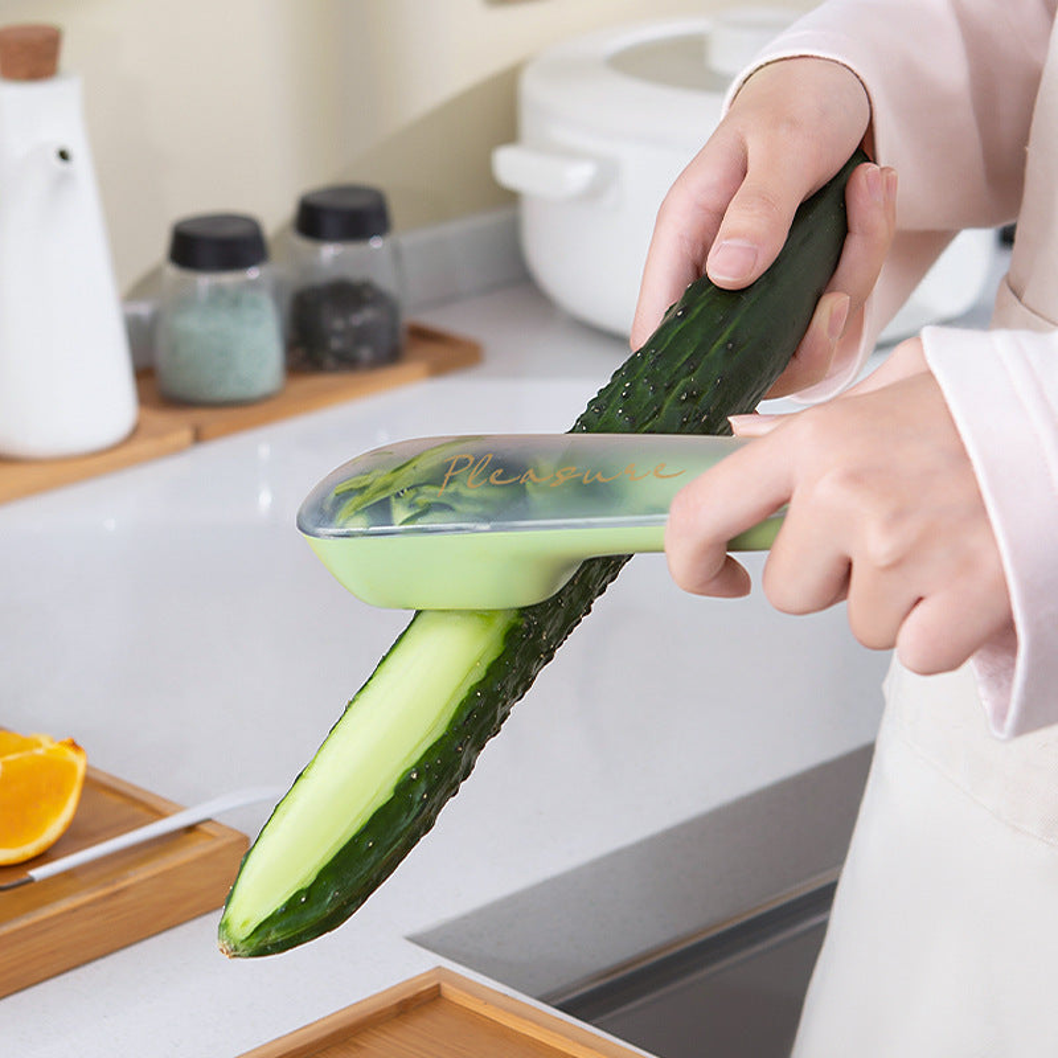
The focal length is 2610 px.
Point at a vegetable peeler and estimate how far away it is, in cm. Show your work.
Location: (500, 513)
Edges: (306, 537), (778, 517)
Size in the image = sqrt((778 - 306)^2 + (537 - 517)^2) = 472 px
True size: about 13.9 cm
Distance from the camera = focal length * true size / size in the image = 2610 * 13.9 / 472 = 76.9 cm
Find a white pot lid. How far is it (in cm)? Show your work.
Location: (650, 74)
Edges: (523, 103), (790, 21)
Size in the image = sqrt((790 - 523)^2 + (103 - 21)^2) = 279 px
True size: about 15.0 cm
Distance from the camera = focal length * true size / size in the image = 2610 * 15.0 / 279 = 140.3 cm
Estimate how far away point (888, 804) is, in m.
0.962
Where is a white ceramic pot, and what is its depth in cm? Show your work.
Location: (635, 159)
Edges: (520, 119), (988, 266)
Size in the image = sqrt((988 - 520)^2 + (266 - 119)^2) = 491 px
True size: about 26.1 cm
Distance from the camera = focal length * true size / size in the image = 2610 * 26.1 / 491 = 138.7 cm
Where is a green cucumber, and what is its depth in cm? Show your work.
Location: (504, 648)
Edges: (240, 952), (861, 159)
Size in the image = sqrt((861 - 240)^2 + (952 - 159)^2) = 1007 px
True size: about 30.4 cm
Distance from the camera = focal length * true size / size in the image = 2610 * 30.4 / 1007 = 78.8 cm
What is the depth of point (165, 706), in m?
1.094
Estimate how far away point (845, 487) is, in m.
0.750
